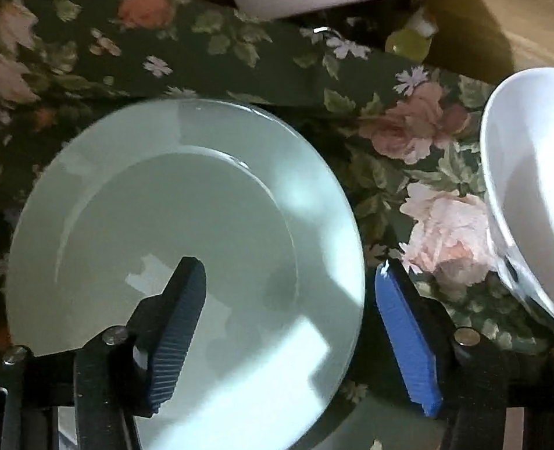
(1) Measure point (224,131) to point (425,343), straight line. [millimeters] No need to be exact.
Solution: 131 millimeters.
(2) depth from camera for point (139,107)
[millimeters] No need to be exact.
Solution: 174 millimeters.
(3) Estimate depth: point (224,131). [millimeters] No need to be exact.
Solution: 167 millimeters.
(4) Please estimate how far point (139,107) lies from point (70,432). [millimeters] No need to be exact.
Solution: 171 millimeters.
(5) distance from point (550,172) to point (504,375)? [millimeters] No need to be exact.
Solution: 145 millimeters.
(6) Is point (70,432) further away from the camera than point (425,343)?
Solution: Yes.
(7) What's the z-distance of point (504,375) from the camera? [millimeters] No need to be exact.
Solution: 60 millimeters.
